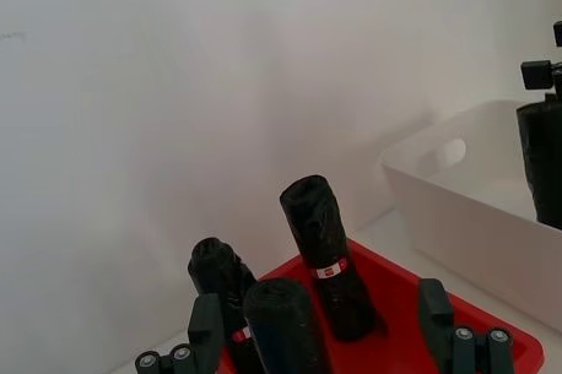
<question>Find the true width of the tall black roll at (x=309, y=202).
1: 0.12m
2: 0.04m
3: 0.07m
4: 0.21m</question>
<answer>2</answer>
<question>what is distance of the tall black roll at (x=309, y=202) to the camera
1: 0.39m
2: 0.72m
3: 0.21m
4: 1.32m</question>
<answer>1</answer>
